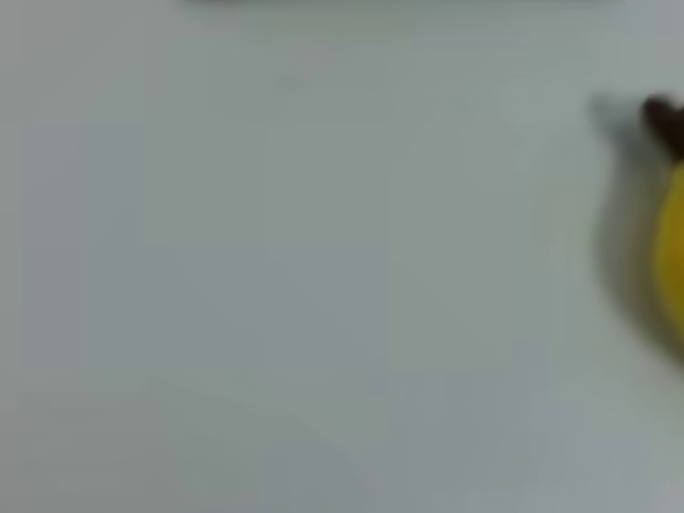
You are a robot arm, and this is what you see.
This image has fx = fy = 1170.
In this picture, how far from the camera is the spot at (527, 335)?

41.5 centimetres or so.

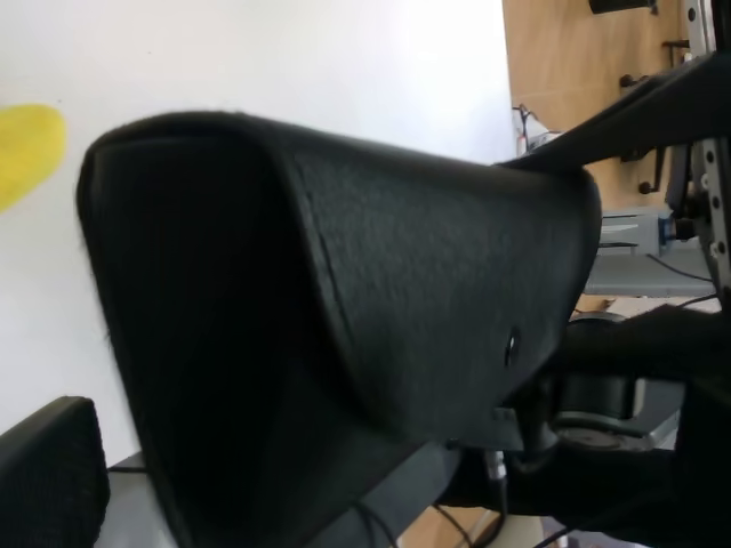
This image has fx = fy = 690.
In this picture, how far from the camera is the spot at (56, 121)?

36.4 centimetres or so.

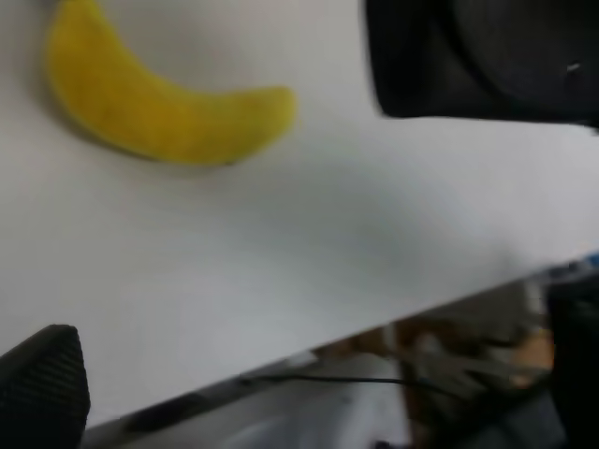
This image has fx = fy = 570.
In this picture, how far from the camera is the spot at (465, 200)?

54.5 centimetres or so.

